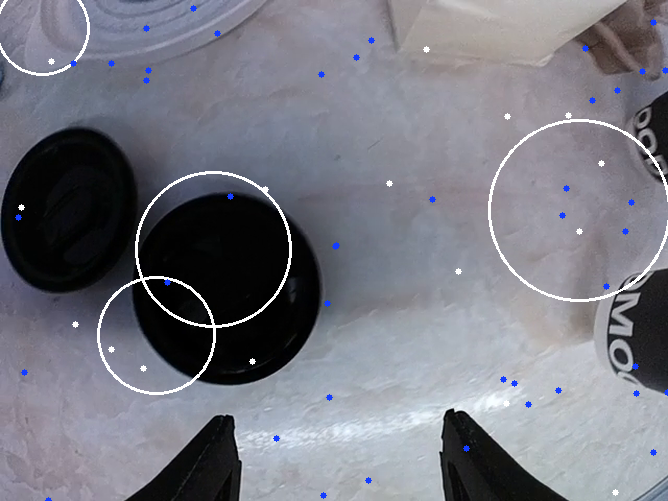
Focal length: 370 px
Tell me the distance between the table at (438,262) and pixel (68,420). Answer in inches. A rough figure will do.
~10 in
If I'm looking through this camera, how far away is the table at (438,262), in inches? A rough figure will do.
I'd say 8 in.
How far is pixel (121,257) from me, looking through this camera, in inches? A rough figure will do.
7 in, roughly.
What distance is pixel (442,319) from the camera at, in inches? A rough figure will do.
Approximately 8 in.
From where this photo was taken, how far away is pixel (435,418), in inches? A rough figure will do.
Its depth is about 8 in.
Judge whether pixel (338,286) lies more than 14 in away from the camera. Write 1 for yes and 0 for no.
0
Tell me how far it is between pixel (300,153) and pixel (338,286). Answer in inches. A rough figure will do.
Estimated: 3 in.
